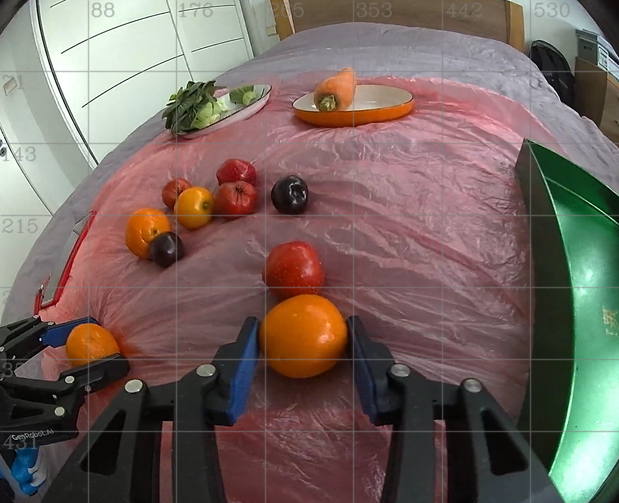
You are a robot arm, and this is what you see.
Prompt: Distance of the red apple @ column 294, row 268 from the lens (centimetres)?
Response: 12.4

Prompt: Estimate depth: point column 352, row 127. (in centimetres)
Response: 26.2

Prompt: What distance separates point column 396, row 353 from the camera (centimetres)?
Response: 10.0

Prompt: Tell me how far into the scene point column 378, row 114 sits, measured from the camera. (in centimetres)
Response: 24.8

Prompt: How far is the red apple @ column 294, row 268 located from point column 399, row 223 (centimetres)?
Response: 7.0

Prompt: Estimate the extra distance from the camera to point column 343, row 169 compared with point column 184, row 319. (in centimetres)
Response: 5.4

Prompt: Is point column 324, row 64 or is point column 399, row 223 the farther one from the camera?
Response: point column 324, row 64

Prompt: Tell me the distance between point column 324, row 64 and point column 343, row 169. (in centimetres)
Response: 57.9

